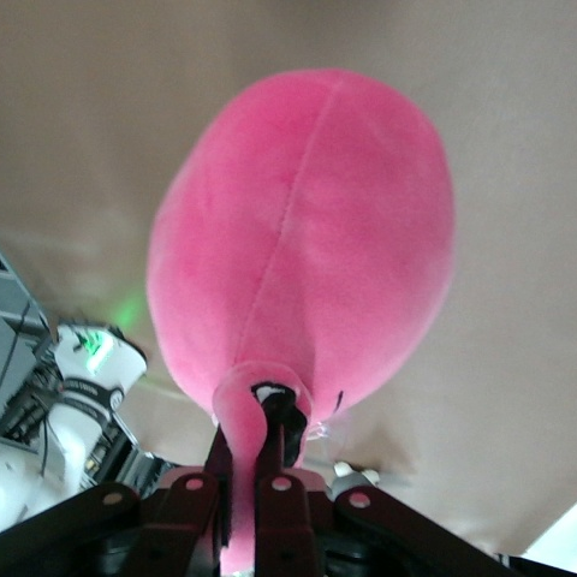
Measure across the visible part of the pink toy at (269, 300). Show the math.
True size ~ 10.8 cm
Edge pixels: (157, 217), (381, 384)
Size in pixels = sqrt((381 - 157)**2 + (384 - 217)**2) = 279 px
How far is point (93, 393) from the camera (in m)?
0.976
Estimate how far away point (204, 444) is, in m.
1.392
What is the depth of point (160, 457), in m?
1.658
